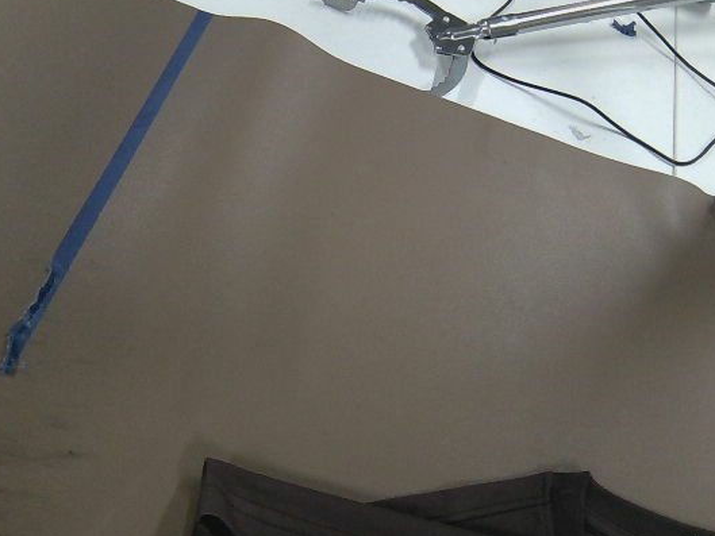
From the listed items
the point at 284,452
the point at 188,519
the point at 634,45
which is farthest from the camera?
the point at 634,45

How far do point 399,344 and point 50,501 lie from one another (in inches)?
7.02

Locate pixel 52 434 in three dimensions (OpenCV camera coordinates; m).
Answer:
(-0.137, 0.074, 0.279)

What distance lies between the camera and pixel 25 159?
1.105 ft

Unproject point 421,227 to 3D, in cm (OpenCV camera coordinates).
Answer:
(3.8, -2.4, 37.2)

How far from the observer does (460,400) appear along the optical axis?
32.8 cm

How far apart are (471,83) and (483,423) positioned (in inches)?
14.21

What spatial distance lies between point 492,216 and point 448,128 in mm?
68

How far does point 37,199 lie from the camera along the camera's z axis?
0.33 metres

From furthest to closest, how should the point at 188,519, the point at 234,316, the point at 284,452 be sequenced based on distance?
the point at 234,316 > the point at 284,452 > the point at 188,519

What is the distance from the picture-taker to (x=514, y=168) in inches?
16.05

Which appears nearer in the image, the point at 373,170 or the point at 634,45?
the point at 373,170

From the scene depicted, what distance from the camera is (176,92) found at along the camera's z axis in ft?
1.24

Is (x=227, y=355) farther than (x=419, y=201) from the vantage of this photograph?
No

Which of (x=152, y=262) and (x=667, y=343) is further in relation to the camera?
(x=667, y=343)

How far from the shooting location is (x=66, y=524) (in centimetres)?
26.4

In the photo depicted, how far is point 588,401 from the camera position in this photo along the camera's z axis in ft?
1.13

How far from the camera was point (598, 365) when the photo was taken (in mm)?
355

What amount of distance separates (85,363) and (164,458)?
5.9cm

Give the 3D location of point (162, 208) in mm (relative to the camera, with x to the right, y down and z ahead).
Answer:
(-106, -32, 341)

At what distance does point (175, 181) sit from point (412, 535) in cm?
22.3

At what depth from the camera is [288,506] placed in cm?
28.6

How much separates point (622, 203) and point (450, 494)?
228mm
